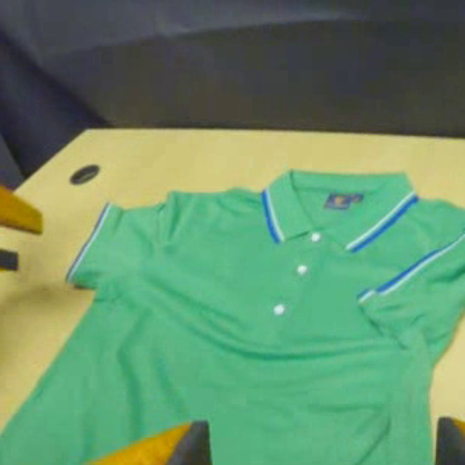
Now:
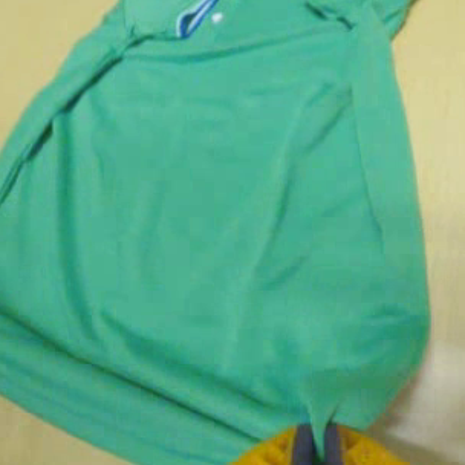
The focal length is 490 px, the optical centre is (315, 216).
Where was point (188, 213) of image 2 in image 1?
out of view
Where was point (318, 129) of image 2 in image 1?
[360, 460]
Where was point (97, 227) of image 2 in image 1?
out of view
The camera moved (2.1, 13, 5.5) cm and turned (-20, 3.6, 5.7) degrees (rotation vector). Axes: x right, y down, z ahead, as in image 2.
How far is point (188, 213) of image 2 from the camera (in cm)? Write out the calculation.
Same point in image 1: out of view, so can't triangulate
Estimated depth ≈ 27.1 cm
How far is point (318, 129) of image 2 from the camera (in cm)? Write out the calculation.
Same point in image 1: (360, 460)
Lens distortion: too large to triangulate
Estimated depth ≈ 28.2 cm
